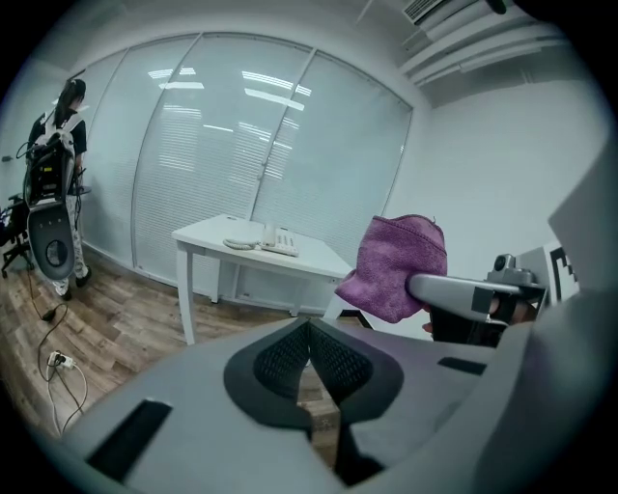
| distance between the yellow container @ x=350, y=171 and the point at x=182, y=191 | no yellow container visible |
| glazed partition pixel | x=222, y=145 |
